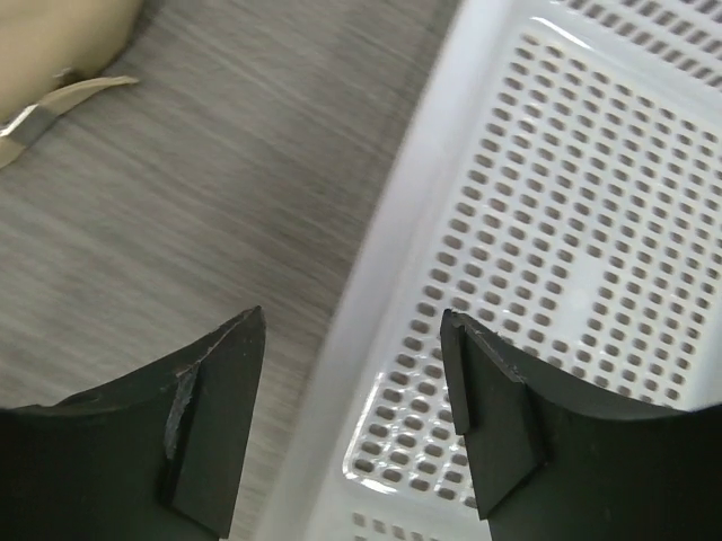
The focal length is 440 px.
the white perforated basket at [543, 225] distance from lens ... 242 mm
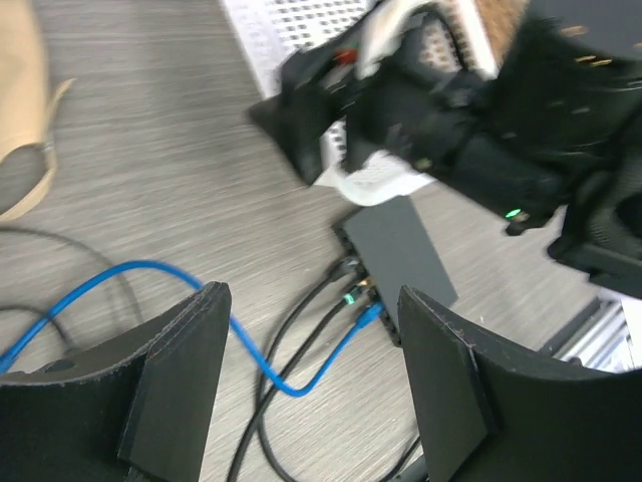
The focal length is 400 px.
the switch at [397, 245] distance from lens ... 434 mm
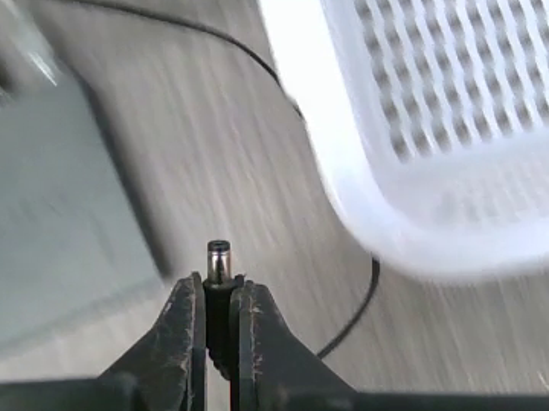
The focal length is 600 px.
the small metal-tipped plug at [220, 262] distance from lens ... 130 mm
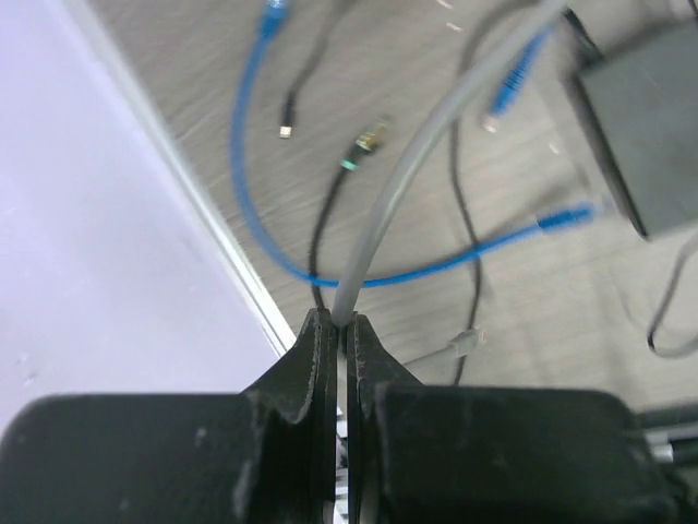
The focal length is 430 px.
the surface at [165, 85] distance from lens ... 362 mm
